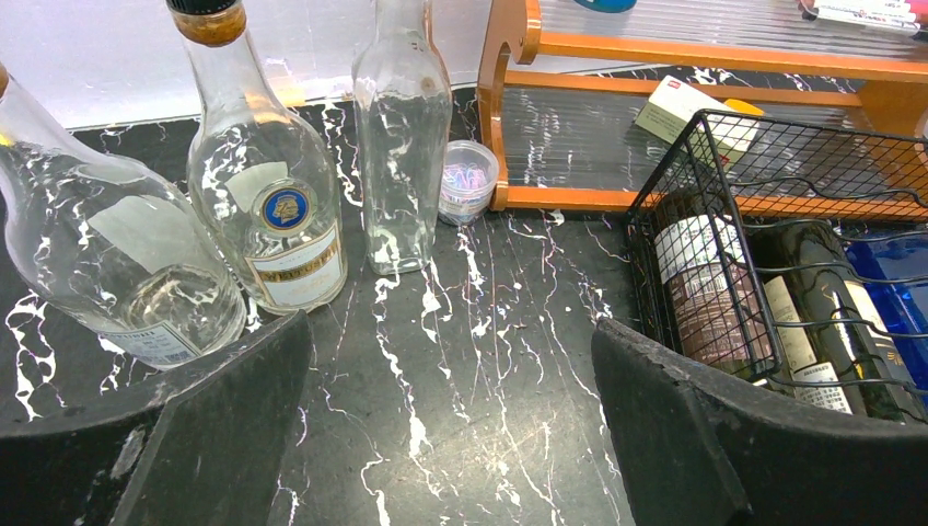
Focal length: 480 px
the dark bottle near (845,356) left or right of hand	Right
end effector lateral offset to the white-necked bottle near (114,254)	Left by 0.173 metres
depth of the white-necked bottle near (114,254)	0.241 metres
